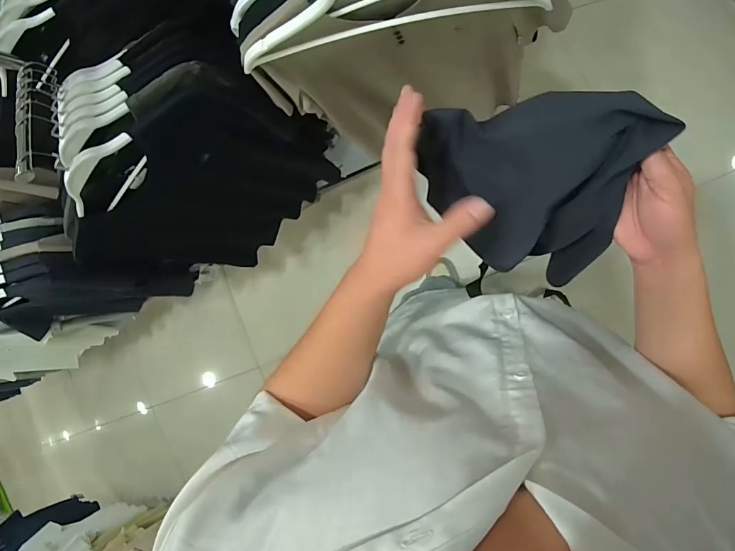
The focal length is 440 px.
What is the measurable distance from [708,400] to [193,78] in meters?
0.82

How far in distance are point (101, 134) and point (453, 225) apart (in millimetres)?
626

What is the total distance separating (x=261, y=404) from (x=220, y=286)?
1471 millimetres

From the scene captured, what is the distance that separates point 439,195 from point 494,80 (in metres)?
0.51

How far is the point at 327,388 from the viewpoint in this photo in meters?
0.38

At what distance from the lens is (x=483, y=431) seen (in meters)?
0.27

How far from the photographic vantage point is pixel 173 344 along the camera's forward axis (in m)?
2.07

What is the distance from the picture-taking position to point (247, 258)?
48.82 inches

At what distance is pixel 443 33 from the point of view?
60.4 cm

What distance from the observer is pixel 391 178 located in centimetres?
34.6

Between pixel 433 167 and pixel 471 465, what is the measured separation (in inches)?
11.56

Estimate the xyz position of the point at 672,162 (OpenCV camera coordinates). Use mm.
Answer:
(232, -89, 268)

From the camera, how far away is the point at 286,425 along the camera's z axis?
350 millimetres

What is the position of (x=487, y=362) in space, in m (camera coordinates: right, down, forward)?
(0.106, 0.078, 0.371)

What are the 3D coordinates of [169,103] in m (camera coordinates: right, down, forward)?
(-0.330, -0.276, 0.622)

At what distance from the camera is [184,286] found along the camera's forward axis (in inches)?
51.95

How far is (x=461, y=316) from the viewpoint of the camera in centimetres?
46.6
